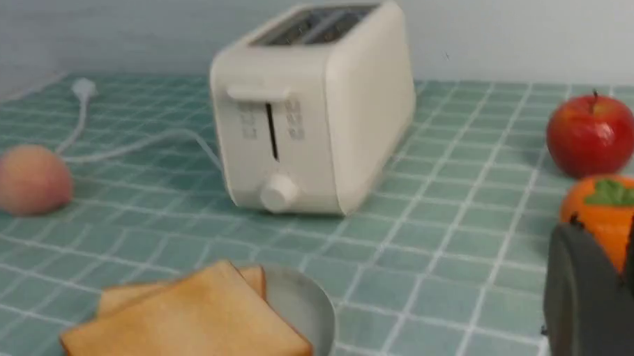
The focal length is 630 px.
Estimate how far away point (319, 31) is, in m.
0.589
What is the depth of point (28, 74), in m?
1.172
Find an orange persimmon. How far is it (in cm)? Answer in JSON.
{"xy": [605, 200], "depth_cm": 46.1}
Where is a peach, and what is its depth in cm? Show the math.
Position in the image: (28, 177)
Edge pixels: (29, 145), (29, 214)
Apparent span = 214 - 145 = 69 px
Actual span ≈ 6.9 cm
Distance from the camera = focal length * actual span / apparent span = 630 * 6.9 / 69 = 63.0 cm
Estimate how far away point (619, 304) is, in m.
0.088
